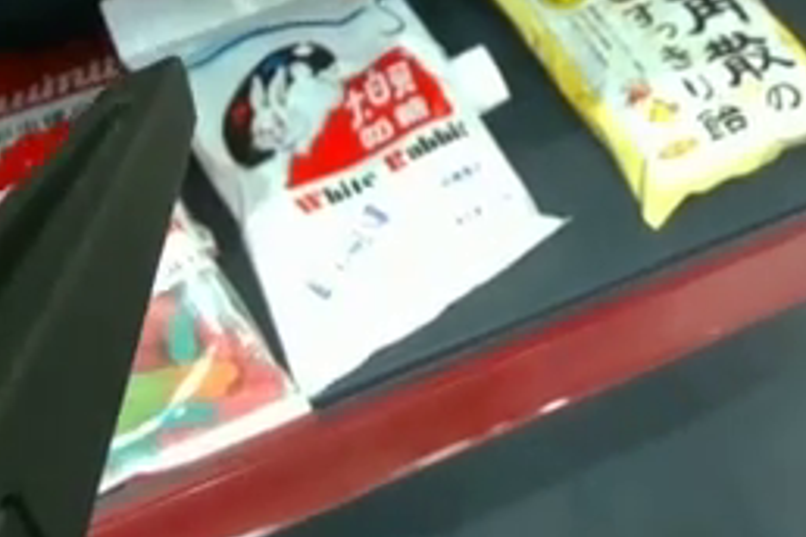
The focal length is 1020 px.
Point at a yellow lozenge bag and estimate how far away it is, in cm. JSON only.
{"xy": [682, 67], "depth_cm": 51.6}
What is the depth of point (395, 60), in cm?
48.8
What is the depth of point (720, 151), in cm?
49.1
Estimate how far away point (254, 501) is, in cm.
42.4
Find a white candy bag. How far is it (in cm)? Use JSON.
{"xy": [363, 176], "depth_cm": 45.8}
